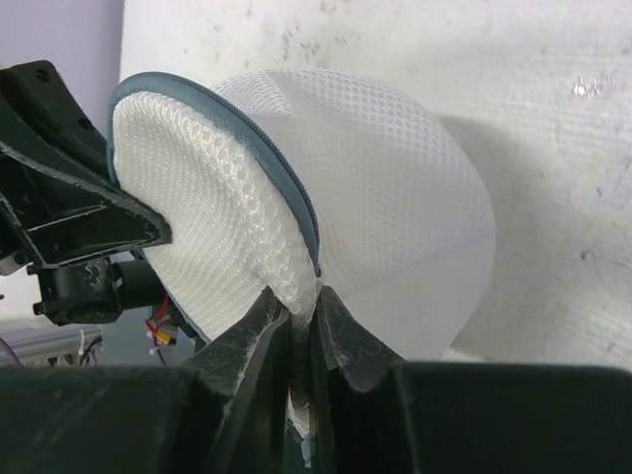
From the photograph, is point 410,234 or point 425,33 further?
point 425,33

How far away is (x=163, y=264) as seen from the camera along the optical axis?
0.720ft

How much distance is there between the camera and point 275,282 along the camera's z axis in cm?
11.9

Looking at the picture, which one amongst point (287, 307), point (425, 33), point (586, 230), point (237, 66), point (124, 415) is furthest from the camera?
point (237, 66)

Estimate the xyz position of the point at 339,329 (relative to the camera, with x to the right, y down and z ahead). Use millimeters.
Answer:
(5, 21, 97)

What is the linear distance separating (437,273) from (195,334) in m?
0.42

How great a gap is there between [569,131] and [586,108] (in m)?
0.01

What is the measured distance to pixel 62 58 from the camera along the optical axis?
65.1cm

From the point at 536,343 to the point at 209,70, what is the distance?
41.2cm

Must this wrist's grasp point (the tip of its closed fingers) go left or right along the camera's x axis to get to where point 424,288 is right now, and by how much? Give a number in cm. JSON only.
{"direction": "right", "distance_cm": 5.0}

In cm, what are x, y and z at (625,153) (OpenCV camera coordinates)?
(14.4, -3.9, 19.9)

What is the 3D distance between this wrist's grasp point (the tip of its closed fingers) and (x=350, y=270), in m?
0.02

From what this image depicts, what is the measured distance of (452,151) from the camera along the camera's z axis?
17.1 cm

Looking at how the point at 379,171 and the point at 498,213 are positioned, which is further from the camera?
the point at 498,213

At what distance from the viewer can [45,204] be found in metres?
0.22

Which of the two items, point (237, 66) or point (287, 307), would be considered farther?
point (237, 66)

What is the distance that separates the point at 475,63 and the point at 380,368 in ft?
0.75

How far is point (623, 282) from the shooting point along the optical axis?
0.667ft

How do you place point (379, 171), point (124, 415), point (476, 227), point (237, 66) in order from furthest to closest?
point (237, 66)
point (476, 227)
point (379, 171)
point (124, 415)

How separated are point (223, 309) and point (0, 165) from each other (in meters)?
0.14

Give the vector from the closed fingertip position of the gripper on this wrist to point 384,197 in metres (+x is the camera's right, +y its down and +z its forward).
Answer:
(0.031, -0.033, 0.009)

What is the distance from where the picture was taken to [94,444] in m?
0.03

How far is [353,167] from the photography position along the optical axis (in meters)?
0.15

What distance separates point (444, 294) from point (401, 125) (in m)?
0.07

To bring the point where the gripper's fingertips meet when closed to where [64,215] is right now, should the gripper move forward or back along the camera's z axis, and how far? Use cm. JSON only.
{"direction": "forward", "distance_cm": 7.0}

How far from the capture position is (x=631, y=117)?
197 mm

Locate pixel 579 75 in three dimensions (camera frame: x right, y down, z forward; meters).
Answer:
(0.130, -0.080, 0.211)
